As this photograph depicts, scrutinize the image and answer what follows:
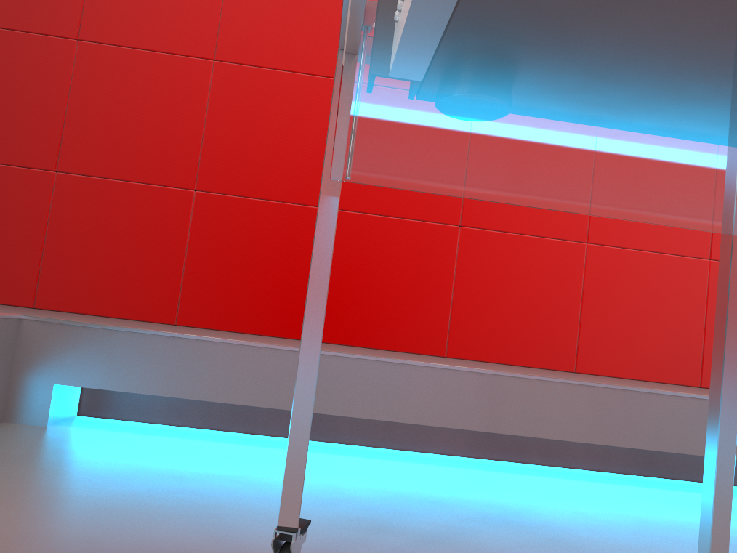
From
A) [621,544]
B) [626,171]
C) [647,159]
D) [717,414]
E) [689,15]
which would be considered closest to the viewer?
[689,15]

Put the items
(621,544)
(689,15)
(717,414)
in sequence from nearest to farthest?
(689,15)
(717,414)
(621,544)

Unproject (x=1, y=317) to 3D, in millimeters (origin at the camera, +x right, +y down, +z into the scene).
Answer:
(-813, 92, 1427)

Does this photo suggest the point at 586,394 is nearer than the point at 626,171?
No

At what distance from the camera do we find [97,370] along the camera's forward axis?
153 cm

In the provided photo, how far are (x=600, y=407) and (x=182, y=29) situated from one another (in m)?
1.96

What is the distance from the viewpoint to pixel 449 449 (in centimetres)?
178

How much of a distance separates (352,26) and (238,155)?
6.96ft

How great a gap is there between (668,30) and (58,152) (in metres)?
2.42

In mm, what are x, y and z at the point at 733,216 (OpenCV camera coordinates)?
(381, -63, 672)

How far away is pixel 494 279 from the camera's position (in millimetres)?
2446

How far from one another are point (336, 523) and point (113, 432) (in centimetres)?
76

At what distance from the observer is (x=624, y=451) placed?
183cm

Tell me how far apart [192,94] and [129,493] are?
171 centimetres

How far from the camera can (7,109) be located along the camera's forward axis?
2.34 m

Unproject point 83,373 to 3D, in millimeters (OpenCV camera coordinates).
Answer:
(-676, 229, 1527)

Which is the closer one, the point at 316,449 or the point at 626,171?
the point at 626,171

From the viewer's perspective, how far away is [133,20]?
2403 mm

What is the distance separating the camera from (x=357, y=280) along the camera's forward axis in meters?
2.40

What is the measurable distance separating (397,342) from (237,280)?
0.63 m

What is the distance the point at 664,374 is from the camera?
247 cm

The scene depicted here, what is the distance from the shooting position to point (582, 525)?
1204 millimetres

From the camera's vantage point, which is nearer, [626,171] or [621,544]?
[626,171]
